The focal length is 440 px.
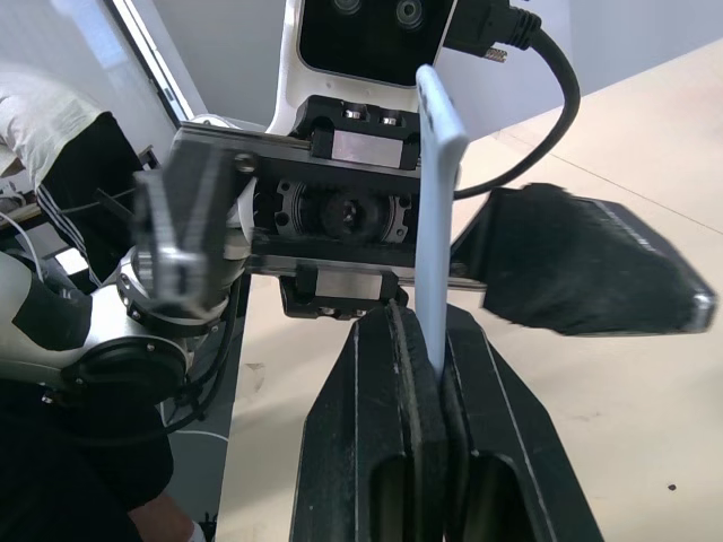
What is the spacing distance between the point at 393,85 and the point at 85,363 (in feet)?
0.778

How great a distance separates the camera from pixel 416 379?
66 millimetres

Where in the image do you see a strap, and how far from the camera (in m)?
[440,192], 0.066 m

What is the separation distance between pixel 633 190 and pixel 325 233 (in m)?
0.369

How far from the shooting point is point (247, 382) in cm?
36.3

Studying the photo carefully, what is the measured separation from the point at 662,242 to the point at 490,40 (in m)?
0.077

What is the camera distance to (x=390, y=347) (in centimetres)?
7.2

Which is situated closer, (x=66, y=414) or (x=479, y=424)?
(x=479, y=424)

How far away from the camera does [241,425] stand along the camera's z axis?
0.328m

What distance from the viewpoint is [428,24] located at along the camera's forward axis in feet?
0.411

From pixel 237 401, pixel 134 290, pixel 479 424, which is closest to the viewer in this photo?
pixel 479 424

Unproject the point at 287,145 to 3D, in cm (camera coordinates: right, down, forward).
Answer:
(-2.0, -3.3, 12.3)

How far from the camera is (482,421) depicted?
0.200 feet

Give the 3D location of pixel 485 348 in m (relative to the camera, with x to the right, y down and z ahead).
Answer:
(0.020, 0.013, 0.072)

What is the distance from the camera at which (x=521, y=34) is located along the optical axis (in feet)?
0.430

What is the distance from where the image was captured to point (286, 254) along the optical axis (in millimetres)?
133

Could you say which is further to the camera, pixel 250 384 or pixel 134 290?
pixel 250 384

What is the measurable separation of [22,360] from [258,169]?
0.724 ft
